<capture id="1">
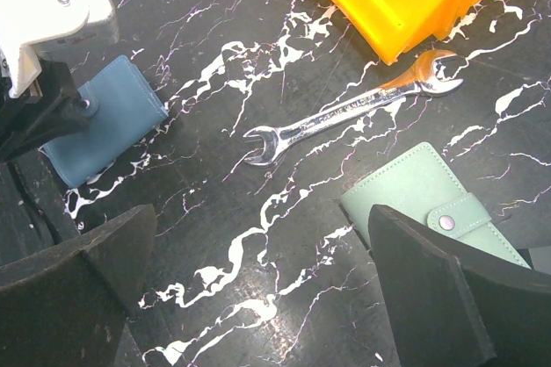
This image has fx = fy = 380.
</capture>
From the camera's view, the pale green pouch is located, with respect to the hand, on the right.
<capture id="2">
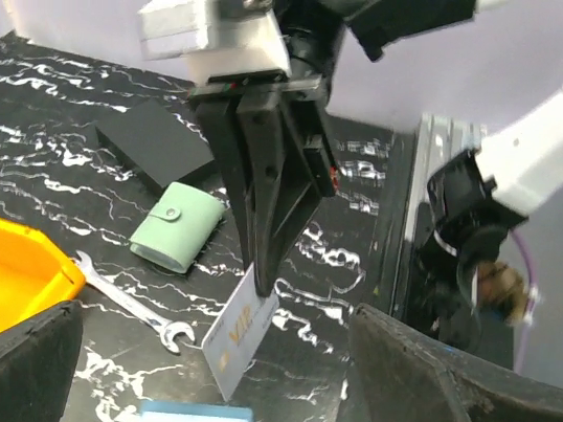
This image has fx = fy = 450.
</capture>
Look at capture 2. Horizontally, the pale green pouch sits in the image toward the left.
